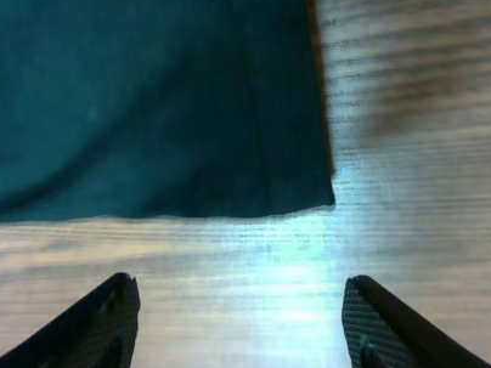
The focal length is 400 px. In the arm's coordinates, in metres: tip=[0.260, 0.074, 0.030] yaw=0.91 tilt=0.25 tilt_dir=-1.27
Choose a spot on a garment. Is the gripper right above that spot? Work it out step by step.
Garment: pixel (88, 80)
Spot straight below the gripper: (258, 186)
Error right in the picture ≈ -0.051 m
Error up in the picture ≈ 0.034 m
Picture right, in the arm's axes = (cos(yaw), sin(yaw)) = (cos(0.91), sin(0.91)) = (0.614, 0.790)
Picture up, in the arm's axes = (-sin(yaw), cos(yaw)) = (-0.790, 0.614)
Move = error right · picture right + error up · picture up = -0.051 · (0.614, 0.790) + 0.034 · (-0.790, 0.614) = (-0.058, -0.019) m
Target = tip + move = (0.260, 0.074) + (-0.058, -0.019) = (0.202, 0.055) m
Distance to move = √((-0.058)² + (-0.019)²) = 0.061 m
Lined up (within 0.02 m)? 0.061 ≥ 0.02, so no
